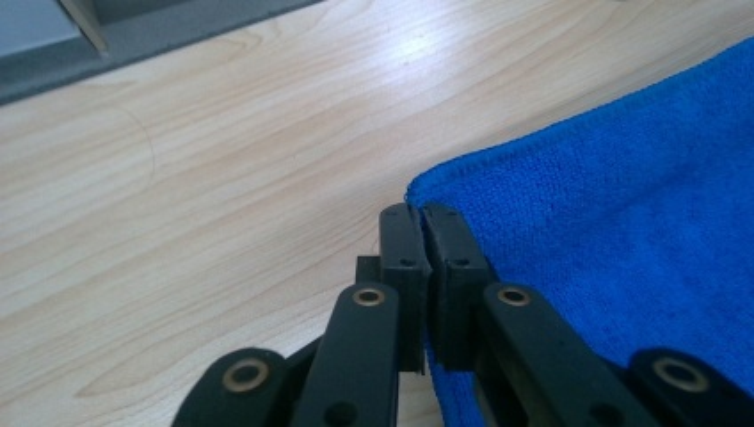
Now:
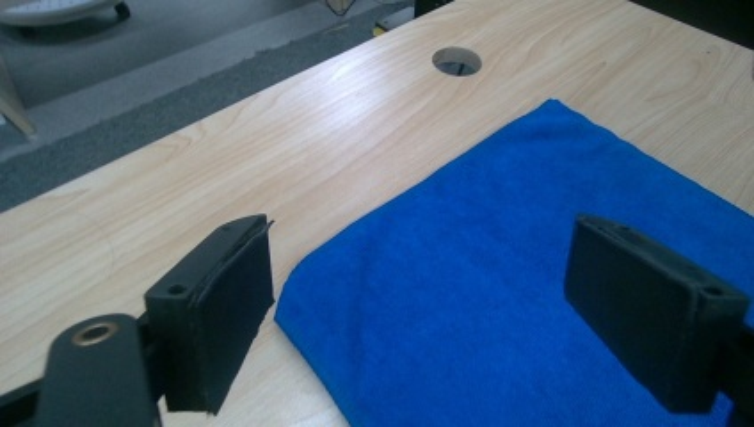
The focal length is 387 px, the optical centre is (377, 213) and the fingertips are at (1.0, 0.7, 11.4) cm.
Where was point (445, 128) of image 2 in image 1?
[593, 63]
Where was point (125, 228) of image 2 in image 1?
[172, 133]
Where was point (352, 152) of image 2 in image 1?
[467, 77]
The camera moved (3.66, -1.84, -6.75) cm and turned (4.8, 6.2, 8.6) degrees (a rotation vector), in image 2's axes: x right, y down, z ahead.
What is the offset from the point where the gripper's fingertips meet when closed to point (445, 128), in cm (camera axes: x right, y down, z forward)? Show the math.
Same point in image 1: (593, 63)
Lens distortion: small
Corrected for the turn = (593, 63) rotated by (-4.8, -6.2, -8.6) degrees = (516, 80)
Disparity in x = 516 - 445 = 71 px
Pixels from centre = 516 - 377 = 139 px
Depth = (focal length * move right - pixels from centre * move ahead) / disparity = (387 * 3.66 - 139 * (-6.75)) / 71 = (1416.42 - (-938.25)) / 71 = 2354.67 / 71 = 33.2 cm
Right of the camera = (x - centre x) * depth / focal length = (445 - 377) * 33.2 / 387 = 5.8 cm
Down from the camera = (y - centre y) * depth / focal length = (128 - 213) * 33.2 / 387 = -7.3 cm
From the fingertips = (right, down, depth) - fingertips = (5.8, -7.3, 33.2) - (1.0, 0.7, 11.4) = (4.8, -8.0, 21.8) cm
Between the fingers? no
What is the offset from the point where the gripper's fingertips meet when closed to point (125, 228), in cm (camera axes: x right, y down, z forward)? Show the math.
Same point in image 1: (172, 133)
Lens distortion: small
Corrected for the turn = (172, 133) rotated by (-4.8, -6.2, -8.6) degrees = (110, 198)
Disparity in y = 198 - 228 = -30 px
Pixels from centre = 198 - 213 = -15 px
Depth = (focal length * move down - pixels from centre * move ahead) / disparity = (387 * (-1.84) - (-15) * (-6.75)) / (-30) = (-712.08 - 101.25) / (-30) = -813.33 / (-30) = 27.1 cm
Right of the camera: about -17.8 cm
Down from the camera: about 1.1 cm
From the fingertips = (right, down, depth) - fingertips = (-17.8, 1.1, 27.1) - (1.0, 0.7, 11.4) = (-18.8, 0.4, 15.7) cm
Between the fingers? no
